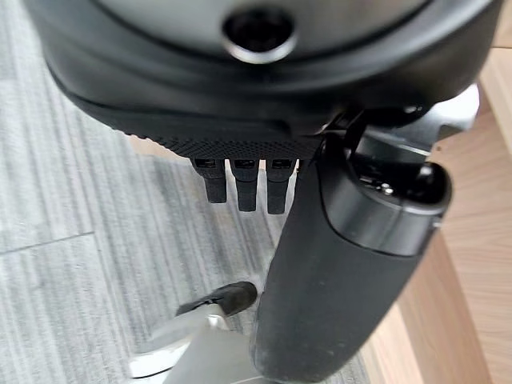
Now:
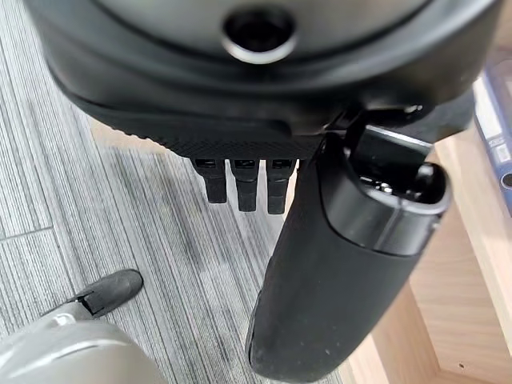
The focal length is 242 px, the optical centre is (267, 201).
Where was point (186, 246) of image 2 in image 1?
[218, 255]
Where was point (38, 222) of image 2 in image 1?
[81, 226]
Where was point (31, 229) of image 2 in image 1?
[75, 233]
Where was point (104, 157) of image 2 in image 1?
[143, 165]
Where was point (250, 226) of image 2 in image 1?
hidden
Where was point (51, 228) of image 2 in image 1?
[93, 233]
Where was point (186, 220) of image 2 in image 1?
[218, 228]
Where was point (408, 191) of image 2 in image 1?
on the gripper
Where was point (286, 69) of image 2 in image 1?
on the gripper
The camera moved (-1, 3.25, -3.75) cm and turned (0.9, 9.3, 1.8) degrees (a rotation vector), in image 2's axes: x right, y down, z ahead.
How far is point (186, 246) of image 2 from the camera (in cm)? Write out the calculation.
Match in image 1: (218, 255)
Lens distortion: small
Corrected for the turn = (218, 255) rotated by (-0.9, -9.3, -1.8) degrees = (177, 264)
Disparity in y = 264 − 246 = 18 px
Pixels from centre = 264 − 201 = 63 px
Depth = (focal length × move down − pixels from centre × move ahead) / disparity = (242 × 3.25 − 63 × (-3.75)) / 18 = (786.5 − (-236.25)) / 18 = 1022.75 / 18 = 56.8 cm
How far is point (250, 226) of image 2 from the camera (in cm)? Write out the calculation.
Match in image 1: hidden, so can't triangulate
Depth ≈ 65.7 cm
